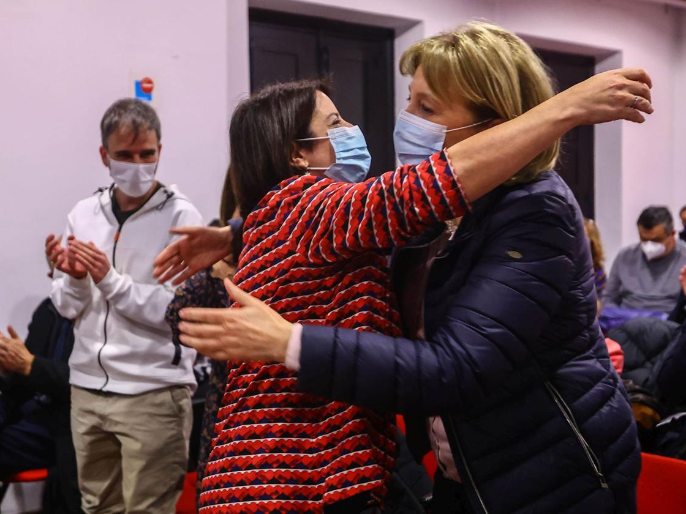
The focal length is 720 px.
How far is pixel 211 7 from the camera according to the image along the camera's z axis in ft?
13.9

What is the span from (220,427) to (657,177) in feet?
23.0

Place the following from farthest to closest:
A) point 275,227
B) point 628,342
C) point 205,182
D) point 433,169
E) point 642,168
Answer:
point 642,168
point 205,182
point 628,342
point 275,227
point 433,169

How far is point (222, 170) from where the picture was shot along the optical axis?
4.34m

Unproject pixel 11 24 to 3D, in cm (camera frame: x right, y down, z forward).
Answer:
(-170, -120, 369)

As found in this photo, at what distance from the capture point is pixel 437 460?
1.30 metres

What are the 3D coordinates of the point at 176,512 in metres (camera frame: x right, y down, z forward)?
(-0.74, 1.14, 3.20)

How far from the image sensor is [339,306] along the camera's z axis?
45.8 inches

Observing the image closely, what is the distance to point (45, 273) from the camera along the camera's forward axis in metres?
3.84

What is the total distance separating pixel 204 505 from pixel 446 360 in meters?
0.49

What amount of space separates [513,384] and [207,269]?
1.33 m

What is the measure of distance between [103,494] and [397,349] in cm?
210

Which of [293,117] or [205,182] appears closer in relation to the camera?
[293,117]

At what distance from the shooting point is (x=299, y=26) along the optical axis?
5.06 m

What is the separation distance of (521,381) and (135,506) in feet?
6.37

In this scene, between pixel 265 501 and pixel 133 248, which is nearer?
pixel 265 501

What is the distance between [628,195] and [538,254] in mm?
6347

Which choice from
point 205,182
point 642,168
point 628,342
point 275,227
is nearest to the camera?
point 275,227

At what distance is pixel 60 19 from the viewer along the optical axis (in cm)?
380

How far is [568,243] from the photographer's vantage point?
108 centimetres

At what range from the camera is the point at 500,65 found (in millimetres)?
1211

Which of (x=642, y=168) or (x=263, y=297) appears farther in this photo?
(x=642, y=168)

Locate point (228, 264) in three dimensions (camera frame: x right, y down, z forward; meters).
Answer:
(-0.34, 0.02, 2.13)
